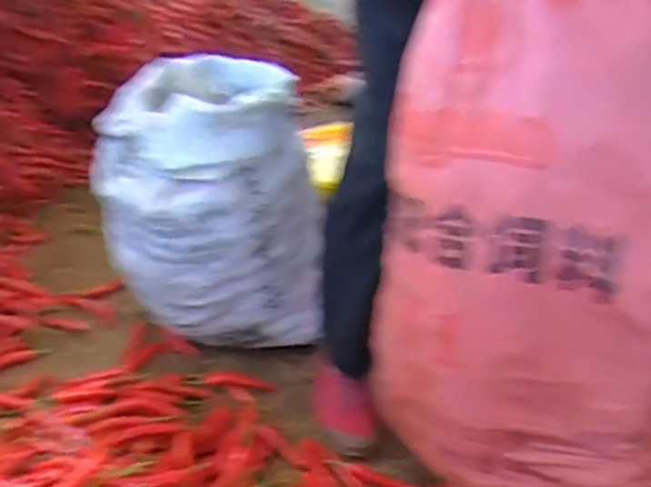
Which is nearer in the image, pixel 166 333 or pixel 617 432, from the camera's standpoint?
pixel 617 432

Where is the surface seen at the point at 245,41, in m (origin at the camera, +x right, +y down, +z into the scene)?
(-0.307, -0.772, 2.371)

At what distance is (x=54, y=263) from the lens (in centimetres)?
141.0

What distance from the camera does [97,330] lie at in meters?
1.145

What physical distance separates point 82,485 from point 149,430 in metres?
0.183

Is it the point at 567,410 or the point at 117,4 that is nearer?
the point at 567,410

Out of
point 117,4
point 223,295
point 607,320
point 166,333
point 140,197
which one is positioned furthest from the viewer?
point 117,4

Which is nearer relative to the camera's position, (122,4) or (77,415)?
(77,415)

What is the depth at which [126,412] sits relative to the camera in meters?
0.872

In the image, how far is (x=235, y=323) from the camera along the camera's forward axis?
106.2cm

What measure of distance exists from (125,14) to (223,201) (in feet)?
3.489

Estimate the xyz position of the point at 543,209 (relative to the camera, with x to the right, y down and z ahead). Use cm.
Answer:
(20.5, -3.2, 58.5)

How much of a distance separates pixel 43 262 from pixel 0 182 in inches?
8.38

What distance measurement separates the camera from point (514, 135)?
1.872ft

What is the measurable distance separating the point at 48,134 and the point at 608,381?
147.5 centimetres

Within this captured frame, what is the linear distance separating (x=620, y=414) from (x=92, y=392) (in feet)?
2.345

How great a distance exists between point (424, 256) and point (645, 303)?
22.6 cm

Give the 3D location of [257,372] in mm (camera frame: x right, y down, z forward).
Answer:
(-125, 238, 1144)

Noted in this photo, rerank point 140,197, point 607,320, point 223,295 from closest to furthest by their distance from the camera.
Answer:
1. point 607,320
2. point 140,197
3. point 223,295

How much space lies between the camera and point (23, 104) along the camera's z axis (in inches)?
60.53

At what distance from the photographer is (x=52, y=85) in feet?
5.562

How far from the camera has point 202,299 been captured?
3.354 ft

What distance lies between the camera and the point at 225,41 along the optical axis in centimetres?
237.3
